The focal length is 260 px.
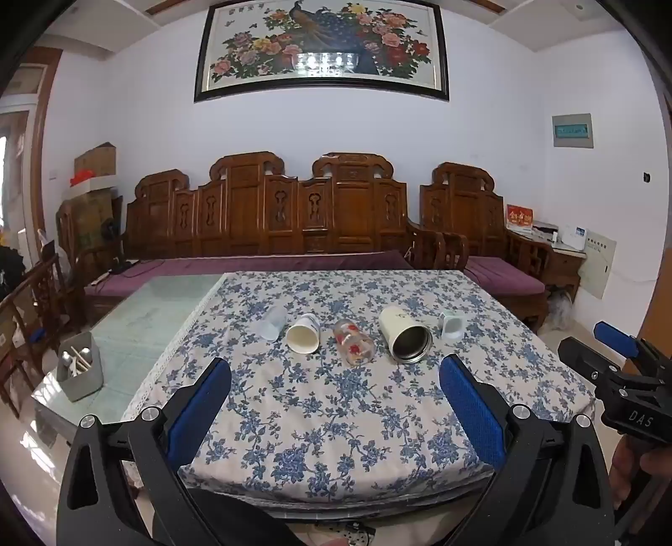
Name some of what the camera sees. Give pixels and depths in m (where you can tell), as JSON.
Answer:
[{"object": "small pale cup", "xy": [452, 324], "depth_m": 0.580}, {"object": "clear plastic cup", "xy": [272, 322]}, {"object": "blue-flowered tablecloth", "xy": [336, 420], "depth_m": 0.383}, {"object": "grey holder", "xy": [81, 372]}, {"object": "cream steel-lined tumbler", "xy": [404, 339]}, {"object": "carved wooden sofa", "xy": [269, 219], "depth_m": 1.587}]

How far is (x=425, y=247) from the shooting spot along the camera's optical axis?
4.143 ft

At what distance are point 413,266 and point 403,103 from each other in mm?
1137

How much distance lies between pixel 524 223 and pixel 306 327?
1.97 m

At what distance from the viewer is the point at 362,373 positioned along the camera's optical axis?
0.49 meters

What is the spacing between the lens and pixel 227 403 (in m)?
0.40

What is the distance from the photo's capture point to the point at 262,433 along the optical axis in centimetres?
35.0

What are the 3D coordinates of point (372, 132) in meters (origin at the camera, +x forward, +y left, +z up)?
(1.490, -0.247, 1.014)

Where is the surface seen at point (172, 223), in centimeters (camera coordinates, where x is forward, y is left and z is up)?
(155.7, 117.6, 45.0)

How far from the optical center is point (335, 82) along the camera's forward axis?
1.33 metres

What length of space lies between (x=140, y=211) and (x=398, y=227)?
6.333 feet

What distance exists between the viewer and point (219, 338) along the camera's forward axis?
581mm

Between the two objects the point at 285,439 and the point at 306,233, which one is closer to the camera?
the point at 285,439

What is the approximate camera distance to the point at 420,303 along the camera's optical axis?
77.1cm

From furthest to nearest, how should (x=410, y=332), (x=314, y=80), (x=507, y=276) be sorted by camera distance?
1. (x=314, y=80)
2. (x=507, y=276)
3. (x=410, y=332)

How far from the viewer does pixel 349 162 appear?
153.3cm

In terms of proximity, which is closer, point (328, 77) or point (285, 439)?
point (285, 439)

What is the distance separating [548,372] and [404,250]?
1.27m
